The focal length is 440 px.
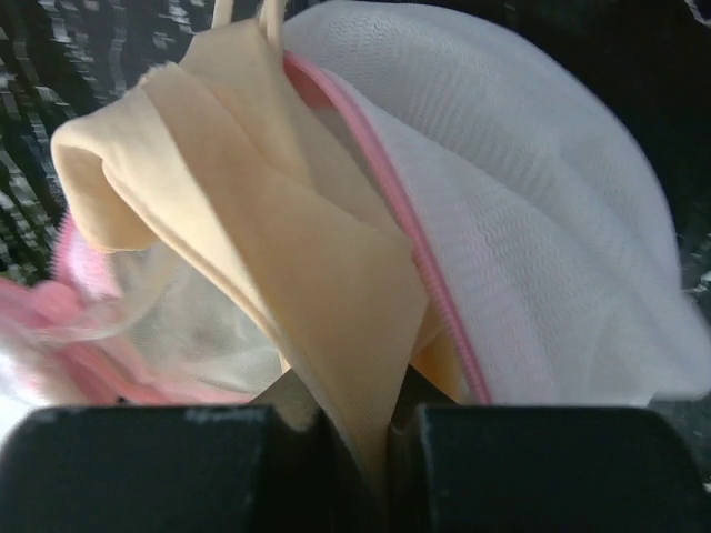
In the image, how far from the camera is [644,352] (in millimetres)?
121

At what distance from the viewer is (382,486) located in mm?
75

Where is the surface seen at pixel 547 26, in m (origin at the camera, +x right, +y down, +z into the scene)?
(0.052, -0.068, 0.118)

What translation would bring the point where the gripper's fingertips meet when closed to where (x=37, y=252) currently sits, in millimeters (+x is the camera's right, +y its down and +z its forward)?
(-302, -37, 256)

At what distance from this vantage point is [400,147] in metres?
0.10

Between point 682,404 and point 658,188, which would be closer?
point 658,188

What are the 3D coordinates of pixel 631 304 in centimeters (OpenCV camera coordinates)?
(7.3, 0.9, 11.6)

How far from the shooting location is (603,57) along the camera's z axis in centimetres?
11.5

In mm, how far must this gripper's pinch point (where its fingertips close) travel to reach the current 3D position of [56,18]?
230

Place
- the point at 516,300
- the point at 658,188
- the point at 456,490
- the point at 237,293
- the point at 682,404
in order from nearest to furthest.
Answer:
the point at 456,490, the point at 237,293, the point at 516,300, the point at 658,188, the point at 682,404

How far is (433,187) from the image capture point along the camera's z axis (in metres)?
0.10

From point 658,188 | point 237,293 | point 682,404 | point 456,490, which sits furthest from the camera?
point 682,404

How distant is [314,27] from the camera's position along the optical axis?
0.13 m

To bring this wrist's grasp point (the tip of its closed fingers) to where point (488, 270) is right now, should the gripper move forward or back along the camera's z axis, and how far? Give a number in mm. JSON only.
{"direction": "back", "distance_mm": 51}

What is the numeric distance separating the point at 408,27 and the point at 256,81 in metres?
0.05

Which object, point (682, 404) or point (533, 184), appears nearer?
point (533, 184)

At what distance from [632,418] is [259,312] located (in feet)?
0.19

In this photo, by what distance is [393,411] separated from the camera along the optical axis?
0.267 ft

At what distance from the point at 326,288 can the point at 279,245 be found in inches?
0.48

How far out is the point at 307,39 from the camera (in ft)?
0.42

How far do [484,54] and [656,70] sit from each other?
0.143 feet

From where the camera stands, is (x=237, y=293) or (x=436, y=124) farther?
(x=436, y=124)

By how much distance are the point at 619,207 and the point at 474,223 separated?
0.164 ft

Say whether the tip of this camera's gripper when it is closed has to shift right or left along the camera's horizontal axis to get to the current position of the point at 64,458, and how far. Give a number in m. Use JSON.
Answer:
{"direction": "left", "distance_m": 0.020}

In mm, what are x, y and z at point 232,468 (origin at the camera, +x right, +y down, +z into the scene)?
(-11, 17, 37)

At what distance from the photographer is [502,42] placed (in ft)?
0.39

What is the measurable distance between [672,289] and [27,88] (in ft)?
1.16
